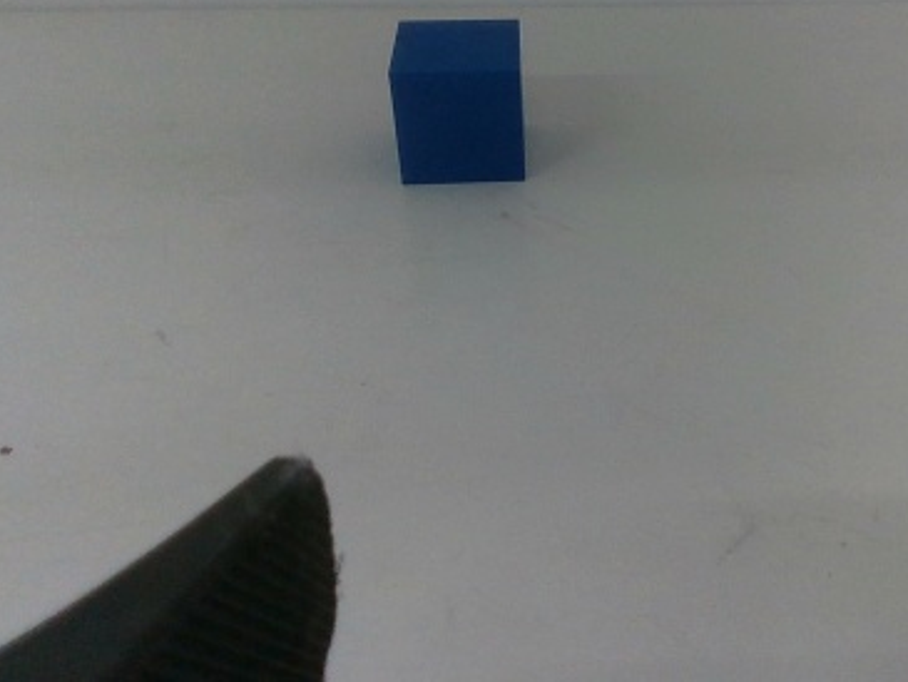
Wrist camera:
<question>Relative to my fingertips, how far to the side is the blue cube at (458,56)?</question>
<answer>left 7.0 cm</answer>
